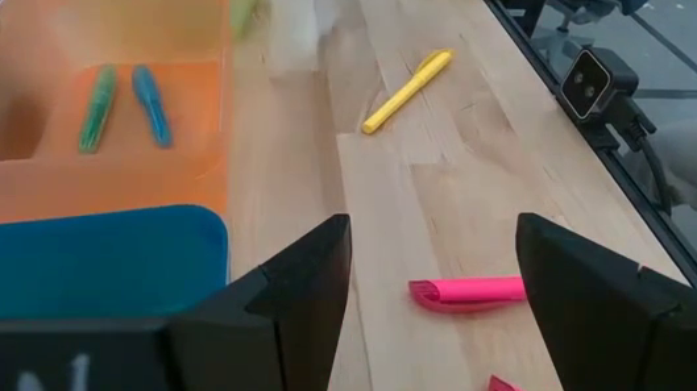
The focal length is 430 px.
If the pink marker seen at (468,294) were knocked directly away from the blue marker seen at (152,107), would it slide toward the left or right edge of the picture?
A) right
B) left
A)
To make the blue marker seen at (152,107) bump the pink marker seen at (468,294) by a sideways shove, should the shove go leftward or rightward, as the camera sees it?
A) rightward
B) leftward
A)
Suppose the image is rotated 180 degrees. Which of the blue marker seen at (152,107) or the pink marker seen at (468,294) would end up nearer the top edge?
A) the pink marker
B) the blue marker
A)
